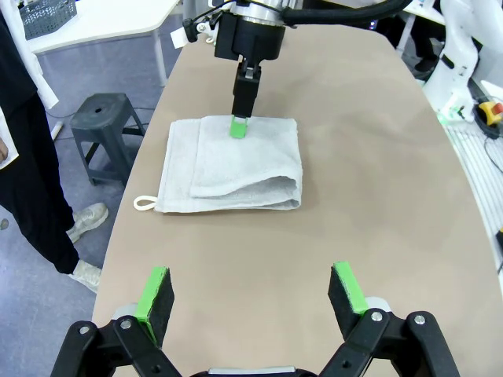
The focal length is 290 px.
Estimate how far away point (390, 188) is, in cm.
41.3
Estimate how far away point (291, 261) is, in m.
0.34
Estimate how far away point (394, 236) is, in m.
0.37
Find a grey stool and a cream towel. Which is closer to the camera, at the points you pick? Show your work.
Grey stool: pixel (106, 118), depth ≈ 114.8 cm
Cream towel: pixel (236, 170), depth ≈ 42.0 cm
Compare the depths: 42.0 < 114.8
Closer: cream towel
